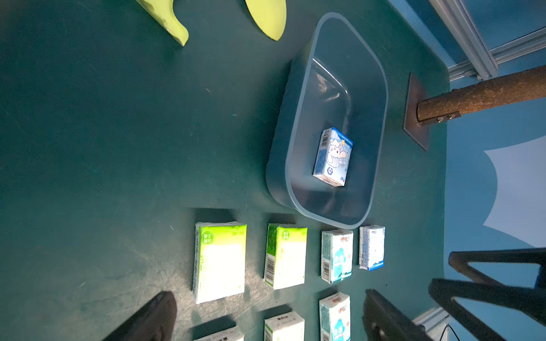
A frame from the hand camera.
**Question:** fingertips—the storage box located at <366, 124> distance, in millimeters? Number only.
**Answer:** 290

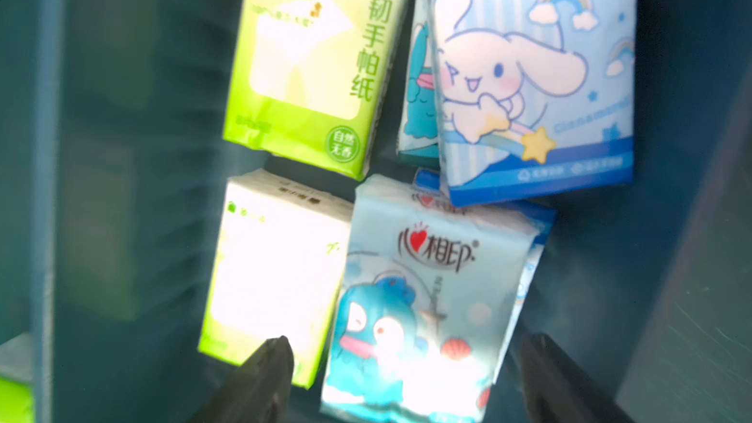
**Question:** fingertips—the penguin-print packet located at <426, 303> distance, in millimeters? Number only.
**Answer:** 17

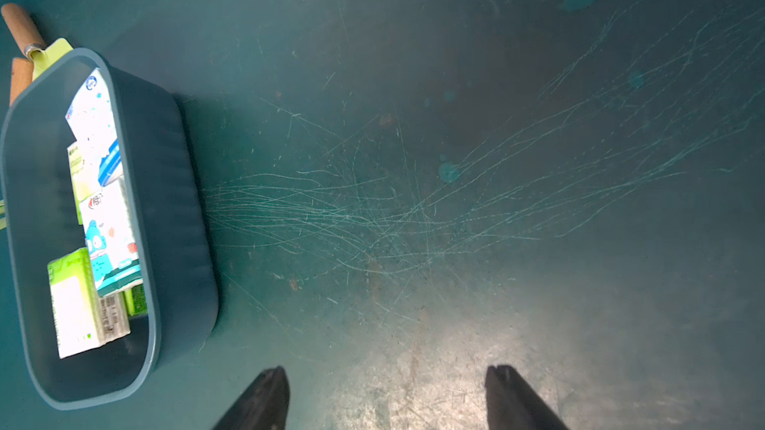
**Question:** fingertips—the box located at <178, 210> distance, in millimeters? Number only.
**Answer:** 234

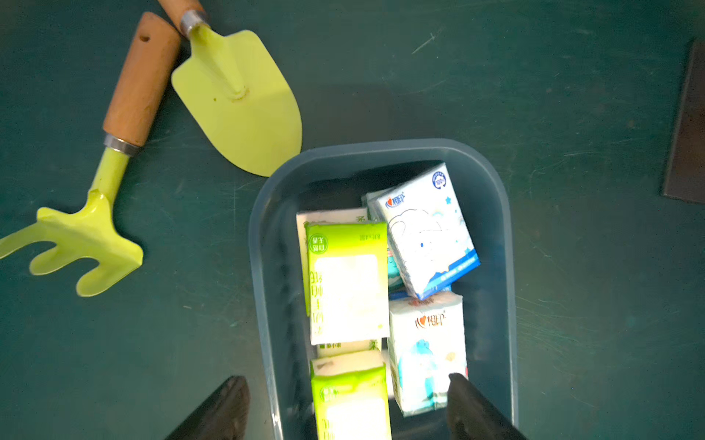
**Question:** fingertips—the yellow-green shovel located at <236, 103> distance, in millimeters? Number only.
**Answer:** 184

